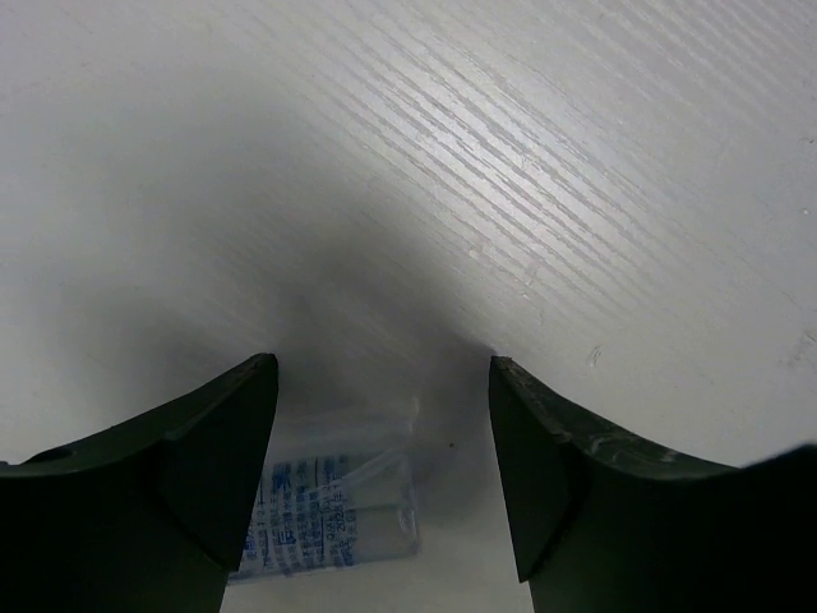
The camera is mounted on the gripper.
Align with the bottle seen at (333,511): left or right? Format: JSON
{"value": "left"}
